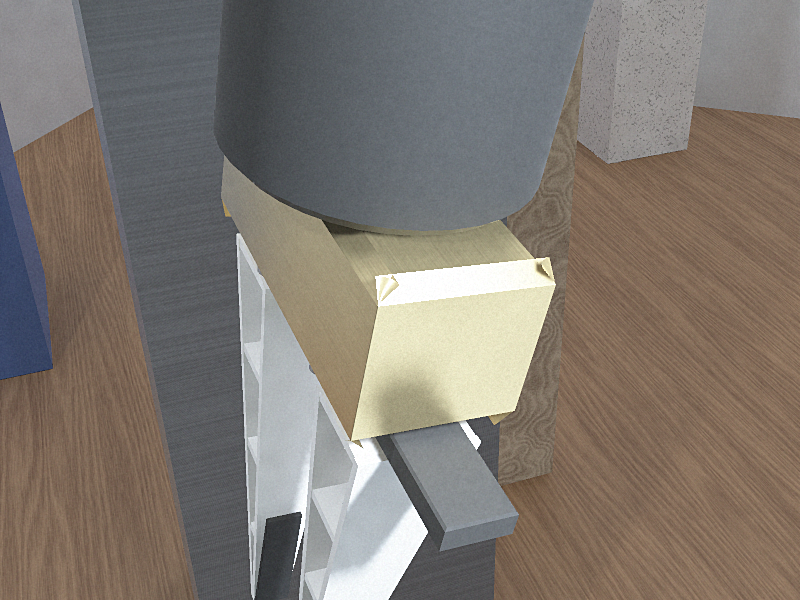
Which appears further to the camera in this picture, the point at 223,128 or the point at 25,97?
the point at 25,97

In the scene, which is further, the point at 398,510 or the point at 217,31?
the point at 217,31

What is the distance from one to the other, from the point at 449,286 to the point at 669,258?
6.390 ft

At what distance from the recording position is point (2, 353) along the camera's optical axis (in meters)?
1.71

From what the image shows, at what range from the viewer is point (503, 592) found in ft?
4.31

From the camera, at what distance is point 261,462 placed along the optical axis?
258 millimetres

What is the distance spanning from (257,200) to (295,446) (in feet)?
0.26

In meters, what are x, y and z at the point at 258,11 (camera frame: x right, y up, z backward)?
(-0.022, 0.045, -0.155)

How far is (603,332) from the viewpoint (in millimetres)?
1816

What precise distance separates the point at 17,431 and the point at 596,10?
1.57m

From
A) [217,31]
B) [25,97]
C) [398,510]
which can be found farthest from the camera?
[25,97]

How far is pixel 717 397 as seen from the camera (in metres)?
1.65

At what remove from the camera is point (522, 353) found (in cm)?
18.1

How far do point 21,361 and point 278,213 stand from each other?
65.66 inches

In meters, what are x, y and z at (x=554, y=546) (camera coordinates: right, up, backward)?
(0.215, -0.343, -1.380)

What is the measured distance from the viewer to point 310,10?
0.15 m

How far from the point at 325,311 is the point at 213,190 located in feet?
1.64

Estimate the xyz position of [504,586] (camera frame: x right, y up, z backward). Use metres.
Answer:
(0.139, -0.382, -1.323)

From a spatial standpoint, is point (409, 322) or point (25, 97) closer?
point (409, 322)

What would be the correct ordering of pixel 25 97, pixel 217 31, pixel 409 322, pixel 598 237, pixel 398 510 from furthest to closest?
pixel 25 97 > pixel 598 237 > pixel 217 31 > pixel 398 510 > pixel 409 322

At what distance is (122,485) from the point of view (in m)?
1.51

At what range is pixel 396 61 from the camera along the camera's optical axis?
0.15 m

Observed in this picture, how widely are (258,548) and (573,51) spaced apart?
0.17m
